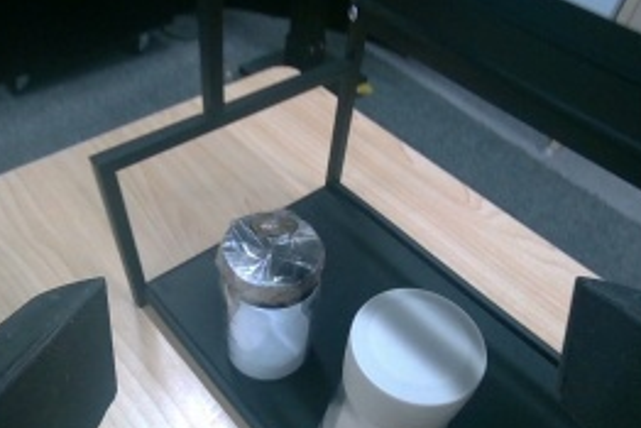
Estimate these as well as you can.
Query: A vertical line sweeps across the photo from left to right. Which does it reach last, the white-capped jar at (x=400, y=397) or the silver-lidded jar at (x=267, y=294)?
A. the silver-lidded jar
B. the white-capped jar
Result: B
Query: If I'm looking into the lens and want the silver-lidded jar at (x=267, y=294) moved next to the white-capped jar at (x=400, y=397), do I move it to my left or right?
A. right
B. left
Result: B
